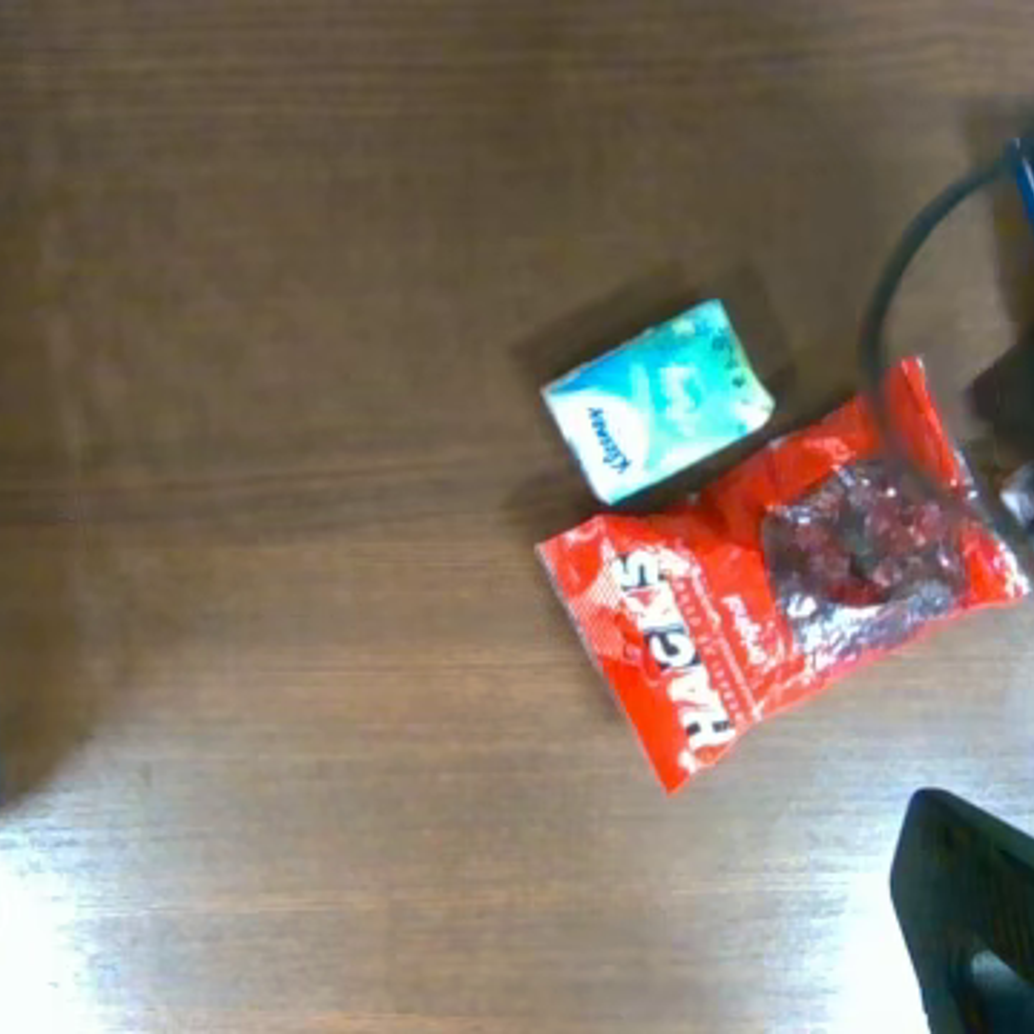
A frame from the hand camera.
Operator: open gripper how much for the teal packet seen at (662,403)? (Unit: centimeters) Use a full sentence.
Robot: The teal packet seen at (662,403) is roughly 5 cm across.
